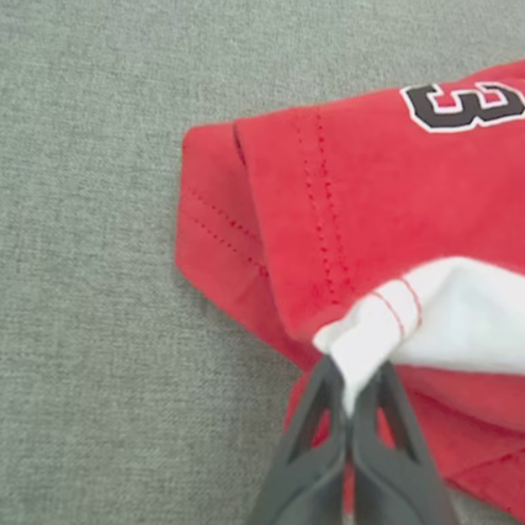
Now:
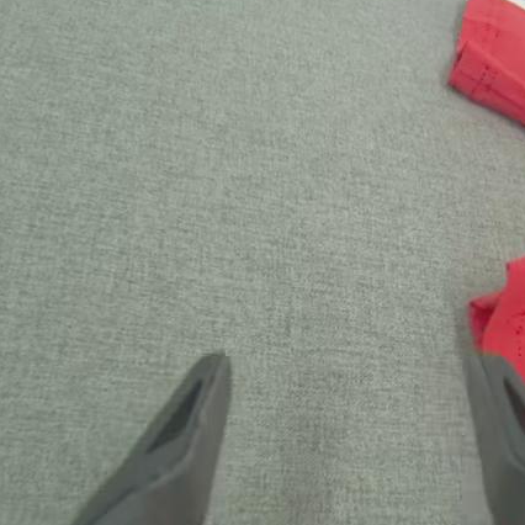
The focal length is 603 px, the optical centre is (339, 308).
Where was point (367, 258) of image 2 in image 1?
hidden
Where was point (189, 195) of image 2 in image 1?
[96, 155]
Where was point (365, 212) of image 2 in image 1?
hidden
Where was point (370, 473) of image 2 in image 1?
hidden
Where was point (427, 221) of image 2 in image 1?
hidden
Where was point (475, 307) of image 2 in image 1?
hidden
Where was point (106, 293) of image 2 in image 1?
out of view
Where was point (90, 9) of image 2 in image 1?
out of view
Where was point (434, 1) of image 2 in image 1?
out of view
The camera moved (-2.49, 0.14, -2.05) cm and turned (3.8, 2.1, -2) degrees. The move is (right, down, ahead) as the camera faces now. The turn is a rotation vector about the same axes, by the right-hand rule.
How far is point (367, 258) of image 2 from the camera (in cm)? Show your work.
Same point in image 1: hidden, so can't triangulate
Depth ≈ 18.9 cm
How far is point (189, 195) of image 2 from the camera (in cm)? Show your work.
Same point in image 1: (96, 155)
Lens distortion: small
Without the rotation = (96, 155) rotated by (-3.8, -2.1, 2) degrees = (79, 186)
Parallax in x = 79 - 189 = -110 px
Pixels from centre = 79 - 339 = -260 px
Depth = (focal length × move right - pixels from centre × move ahead) / parallax = (603 × (-2.49) - (-260) × (-2.05)) / (-110) = (-1501.47 - 533) / (-110) = -2034.47 / (-110) = 18.5 cm
